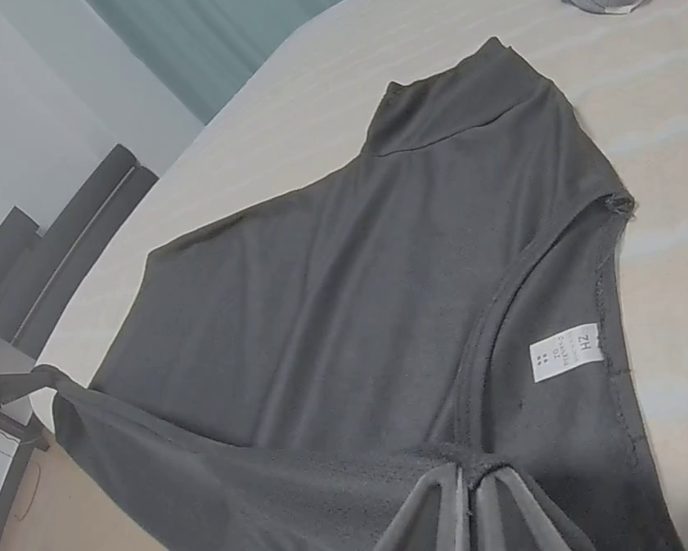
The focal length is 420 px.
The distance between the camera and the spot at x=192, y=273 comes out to forty-nine centimetres.
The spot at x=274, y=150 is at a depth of fifty-nine centimetres.
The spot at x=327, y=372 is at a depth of twenty-five centimetres.
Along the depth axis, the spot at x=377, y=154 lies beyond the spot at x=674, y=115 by nineteen centimetres.
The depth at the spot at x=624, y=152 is twenty centimetres.
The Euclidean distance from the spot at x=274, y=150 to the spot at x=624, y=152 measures forty-eight centimetres.
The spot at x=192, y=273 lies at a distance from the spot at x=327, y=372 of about twenty-nine centimetres.
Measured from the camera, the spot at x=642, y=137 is nineteen centimetres away.
